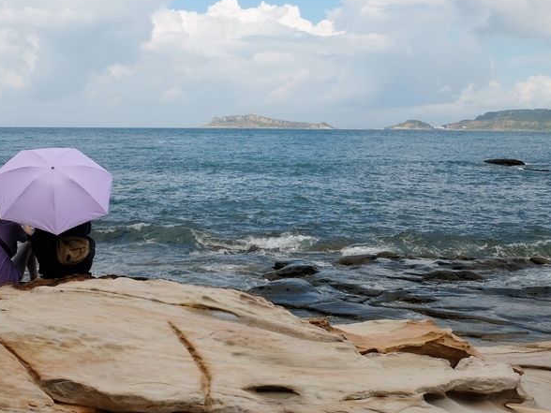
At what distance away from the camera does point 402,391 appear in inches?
225

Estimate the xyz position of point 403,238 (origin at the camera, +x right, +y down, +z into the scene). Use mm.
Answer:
(4605, 1156, 23439)

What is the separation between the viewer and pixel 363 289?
1590 cm

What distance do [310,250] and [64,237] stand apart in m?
14.5

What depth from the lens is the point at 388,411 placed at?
5324 millimetres

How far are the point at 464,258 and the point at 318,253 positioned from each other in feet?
15.1

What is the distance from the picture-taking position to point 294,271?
17.6 metres

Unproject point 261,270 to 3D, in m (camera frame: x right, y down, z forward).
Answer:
(-0.40, 1.83, 18.34)

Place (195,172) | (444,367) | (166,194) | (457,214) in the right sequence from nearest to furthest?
(444,367), (457,214), (166,194), (195,172)

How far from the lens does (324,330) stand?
7854mm

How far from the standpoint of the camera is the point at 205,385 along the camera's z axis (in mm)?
5314

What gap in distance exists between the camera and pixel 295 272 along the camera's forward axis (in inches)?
691

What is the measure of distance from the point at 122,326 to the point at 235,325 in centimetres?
134

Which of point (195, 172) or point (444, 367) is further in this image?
point (195, 172)

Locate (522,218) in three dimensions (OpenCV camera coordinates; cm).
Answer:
(1072, 53, 2856)

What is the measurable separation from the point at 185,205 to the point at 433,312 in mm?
18884

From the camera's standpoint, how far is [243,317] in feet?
24.2

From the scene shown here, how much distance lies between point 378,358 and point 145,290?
2.82m

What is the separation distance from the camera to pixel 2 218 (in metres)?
7.22

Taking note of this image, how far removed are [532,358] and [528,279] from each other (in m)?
8.44

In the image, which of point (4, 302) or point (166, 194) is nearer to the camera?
point (4, 302)

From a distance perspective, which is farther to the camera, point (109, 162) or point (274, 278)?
point (109, 162)

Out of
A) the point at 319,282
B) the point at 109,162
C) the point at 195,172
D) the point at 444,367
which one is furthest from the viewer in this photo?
the point at 109,162
